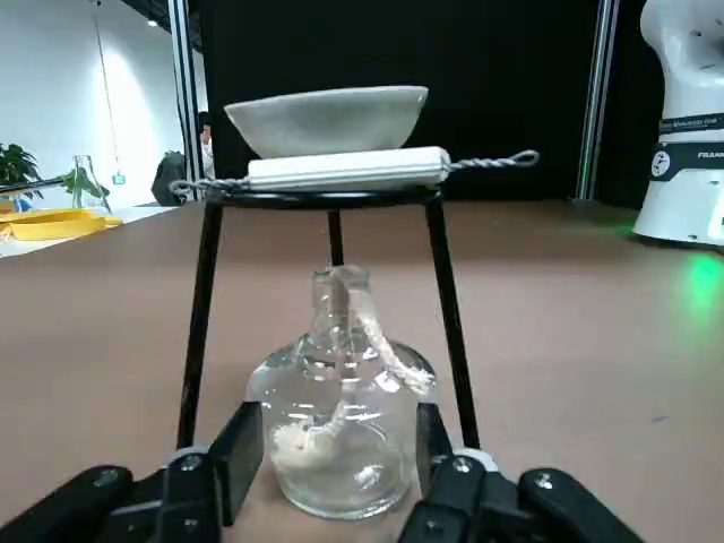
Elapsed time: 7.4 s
Q: Compare the depth of the alcohol lamp at (x=339, y=413) and point (x=163, y=285). Which is farther?
A: point (x=163, y=285)
Q: Is the clay triangle at (x=344, y=166) nearer the camera than point (x=455, y=210), or is it the reverse?
A: the clay triangle at (x=344, y=166)
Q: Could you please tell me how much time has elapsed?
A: The elapsed time is 7.4 seconds.
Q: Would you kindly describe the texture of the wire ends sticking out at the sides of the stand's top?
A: Twisted, like a rope
Q: Depth check: which is nearer the camera, point (x=689, y=75) or the crucible at (x=325, y=118)?
A: the crucible at (x=325, y=118)
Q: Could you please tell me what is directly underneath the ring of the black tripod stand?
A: A clear glass alcohol lamp
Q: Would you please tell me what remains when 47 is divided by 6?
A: The remainder is 5.
Q: Say the depth of point (x=195, y=177).
A: 123.8 cm
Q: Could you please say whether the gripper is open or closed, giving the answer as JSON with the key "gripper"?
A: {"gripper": "open"}
